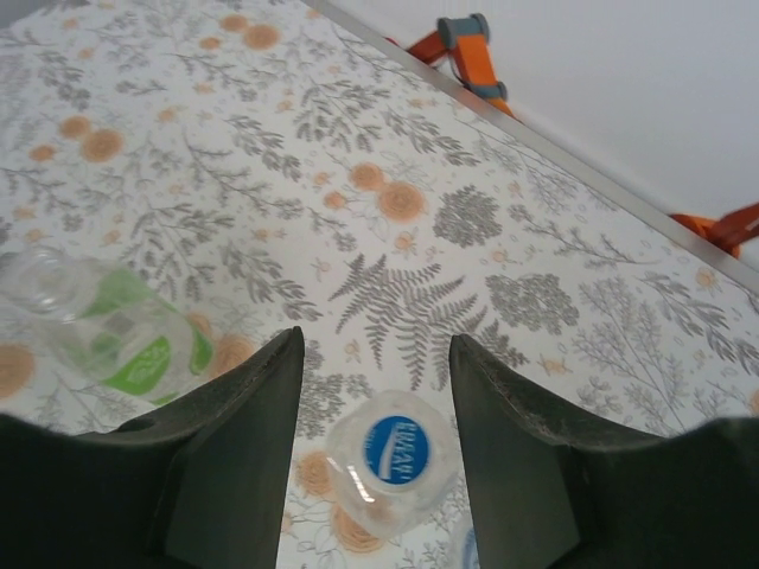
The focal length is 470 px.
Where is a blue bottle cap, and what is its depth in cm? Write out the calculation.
Position in the image: (396, 445)
Opposite edges: (396, 416), (396, 485)
Size in pixels = 485 − 416 = 69 px
Physical size ≈ 2.4 cm
Depth = focal length × physical size / size in pixels = 470 × 2.4 / 69 = 16.3 cm
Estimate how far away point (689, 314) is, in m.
0.36
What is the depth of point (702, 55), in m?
0.32
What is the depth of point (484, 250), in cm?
38.9
